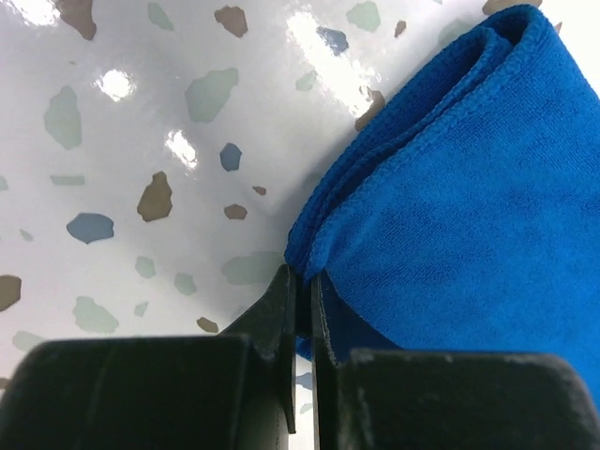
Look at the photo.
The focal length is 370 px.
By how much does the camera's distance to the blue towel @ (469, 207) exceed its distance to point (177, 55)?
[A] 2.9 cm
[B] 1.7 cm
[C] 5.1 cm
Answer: A
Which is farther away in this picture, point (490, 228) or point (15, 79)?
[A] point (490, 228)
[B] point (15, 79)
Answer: A
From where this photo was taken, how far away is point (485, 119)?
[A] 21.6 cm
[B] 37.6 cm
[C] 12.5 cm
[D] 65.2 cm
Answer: C
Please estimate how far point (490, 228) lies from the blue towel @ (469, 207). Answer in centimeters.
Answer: 1.5 cm
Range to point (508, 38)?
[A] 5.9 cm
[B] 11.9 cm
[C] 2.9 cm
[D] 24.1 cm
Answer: B
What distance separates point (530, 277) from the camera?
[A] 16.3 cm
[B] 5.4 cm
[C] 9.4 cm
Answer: A
